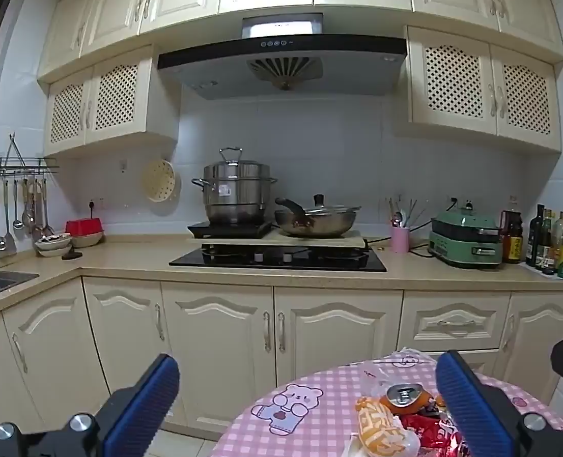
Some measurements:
> how much behind point x=514, y=96 is point x=236, y=143
Report lengths in cm. No need to be exact.
54 cm.
> distance camera point x=236, y=391
Report lengths in cm. No need to be exact.
104 cm.
> I need the actual distance from point x=514, y=96 to point x=236, y=391, not the on-screen one. Report lengths in cm. No need to be exact.
166 cm.
> How far away does point x=139, y=270 sit from the point where this was shot, in cm? No need to be exact.
105 cm.
> So how far away from us is point x=219, y=308 in this picture, in cm? No need to be exact.
101 cm.
> How much extra depth does point x=134, y=169 have over point x=440, y=14, in cm? No need to be exact.
74 cm.
> need distance point x=440, y=14 to point x=219, y=308
Report lengths in cm. No need to be exact.
137 cm.
